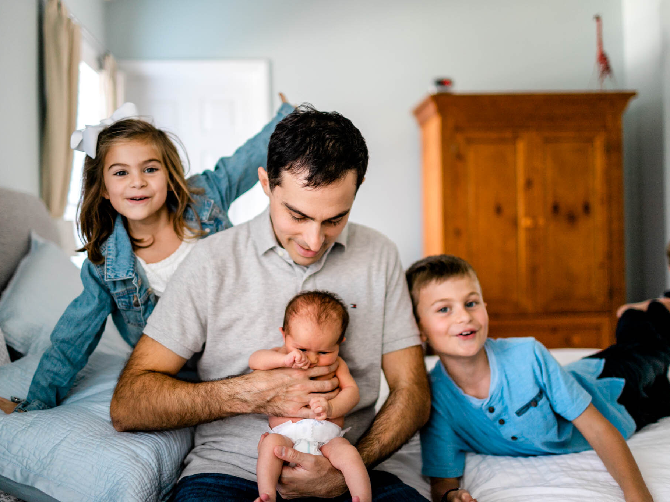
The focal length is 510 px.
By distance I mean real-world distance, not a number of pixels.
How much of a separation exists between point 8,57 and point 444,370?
240 cm

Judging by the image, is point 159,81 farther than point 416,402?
Yes

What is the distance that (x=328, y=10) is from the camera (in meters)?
4.26

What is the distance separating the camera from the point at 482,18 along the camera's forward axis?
14.2 ft

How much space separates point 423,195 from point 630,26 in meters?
2.24

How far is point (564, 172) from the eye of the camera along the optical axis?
12.5 feet

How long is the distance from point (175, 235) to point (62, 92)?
1.73m

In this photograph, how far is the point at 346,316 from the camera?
1274 mm

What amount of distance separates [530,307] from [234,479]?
3.13m

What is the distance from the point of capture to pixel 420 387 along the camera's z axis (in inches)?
53.2

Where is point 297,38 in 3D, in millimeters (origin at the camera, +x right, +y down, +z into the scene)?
(-311, -1769, 4252)

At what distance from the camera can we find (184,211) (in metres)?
1.65

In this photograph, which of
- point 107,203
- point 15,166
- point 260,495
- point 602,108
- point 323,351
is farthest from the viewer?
point 602,108

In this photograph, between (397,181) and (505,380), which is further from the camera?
(397,181)

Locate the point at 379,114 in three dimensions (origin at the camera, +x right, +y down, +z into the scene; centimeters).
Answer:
(37, -115, 430)

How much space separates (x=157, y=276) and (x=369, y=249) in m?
0.66

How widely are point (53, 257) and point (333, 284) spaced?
117 cm

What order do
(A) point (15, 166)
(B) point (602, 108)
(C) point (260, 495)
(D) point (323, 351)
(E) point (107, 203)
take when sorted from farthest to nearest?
(B) point (602, 108)
(A) point (15, 166)
(E) point (107, 203)
(D) point (323, 351)
(C) point (260, 495)

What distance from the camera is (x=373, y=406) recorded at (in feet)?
4.53

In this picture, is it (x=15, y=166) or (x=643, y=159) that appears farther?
(x=643, y=159)

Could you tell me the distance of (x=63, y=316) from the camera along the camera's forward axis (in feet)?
4.64

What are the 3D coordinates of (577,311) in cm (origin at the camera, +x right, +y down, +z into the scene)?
(178, 45, 382)

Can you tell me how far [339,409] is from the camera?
1186mm
